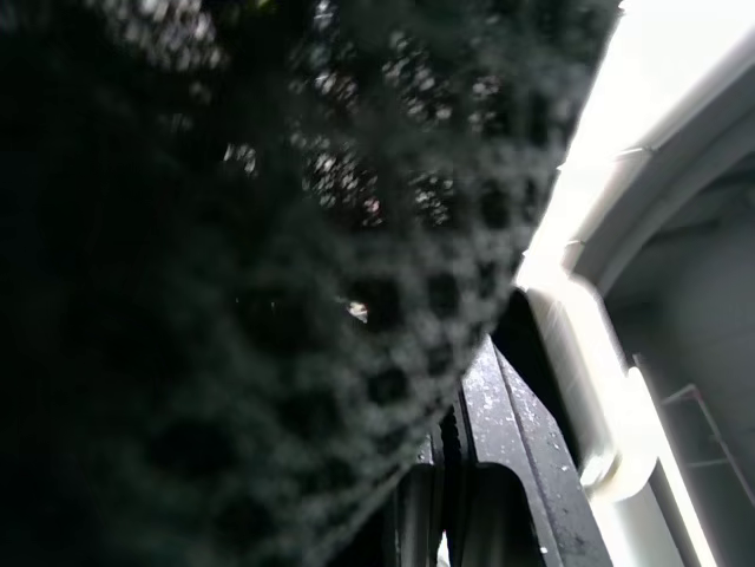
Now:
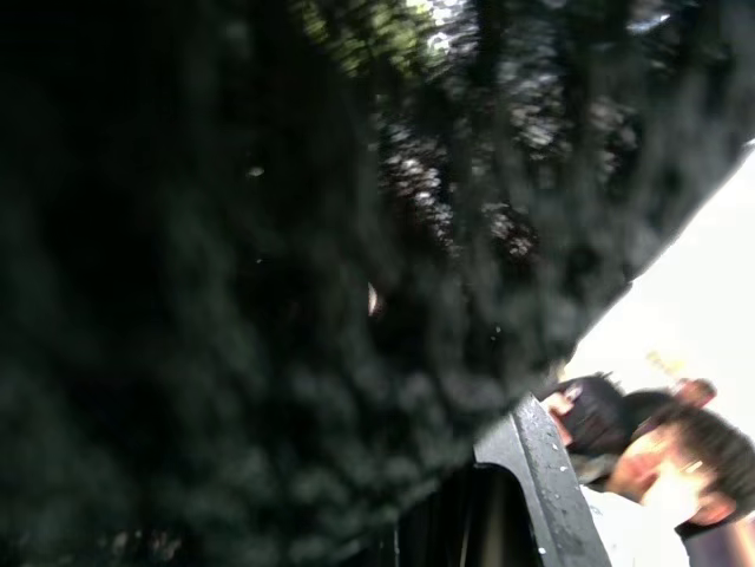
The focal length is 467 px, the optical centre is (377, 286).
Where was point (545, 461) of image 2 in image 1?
on the gripper
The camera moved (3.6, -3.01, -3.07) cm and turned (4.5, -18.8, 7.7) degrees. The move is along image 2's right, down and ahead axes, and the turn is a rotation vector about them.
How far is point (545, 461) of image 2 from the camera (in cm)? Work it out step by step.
Match in image 1: it moves with the camera, so can't triangulate
Depth ≈ 6.6 cm
